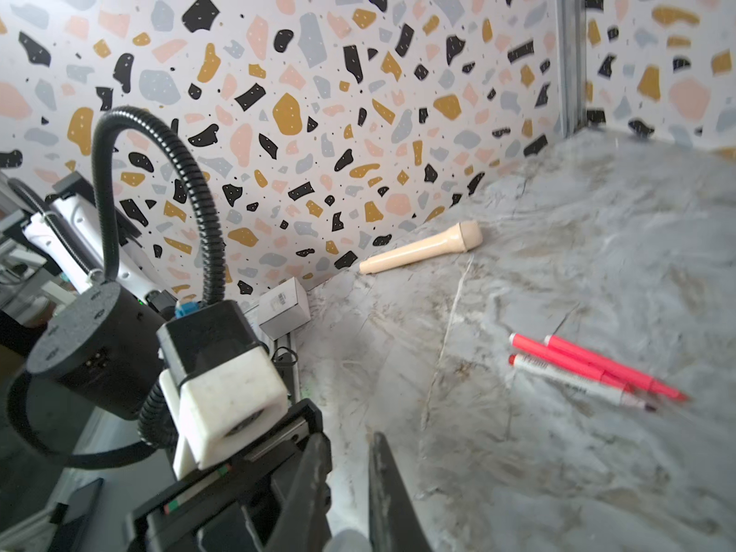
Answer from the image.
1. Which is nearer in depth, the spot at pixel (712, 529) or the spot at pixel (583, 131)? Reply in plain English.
For the spot at pixel (712, 529) versus the spot at pixel (583, 131), closer to the camera is the spot at pixel (712, 529).
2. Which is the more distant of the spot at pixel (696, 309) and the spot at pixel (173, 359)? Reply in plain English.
In terms of distance to the camera, between the spot at pixel (696, 309) and the spot at pixel (173, 359) the larger belongs to the spot at pixel (696, 309).
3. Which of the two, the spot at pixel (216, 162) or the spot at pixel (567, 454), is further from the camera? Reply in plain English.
Of the spot at pixel (216, 162) and the spot at pixel (567, 454), the one with the larger depth is the spot at pixel (216, 162).
